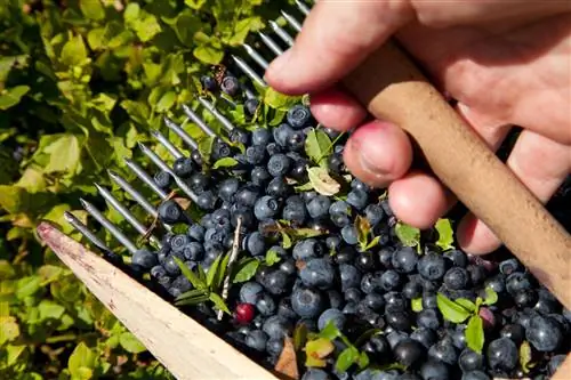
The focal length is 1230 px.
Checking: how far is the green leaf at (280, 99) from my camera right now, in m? ~0.38 metres
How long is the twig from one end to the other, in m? ~0.03 metres
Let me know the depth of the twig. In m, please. ~0.34 metres
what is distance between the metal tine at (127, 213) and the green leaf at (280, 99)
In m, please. ~0.06 metres
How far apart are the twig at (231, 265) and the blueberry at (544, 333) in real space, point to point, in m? ~0.09 metres
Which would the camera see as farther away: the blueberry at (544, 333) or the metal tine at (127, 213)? the metal tine
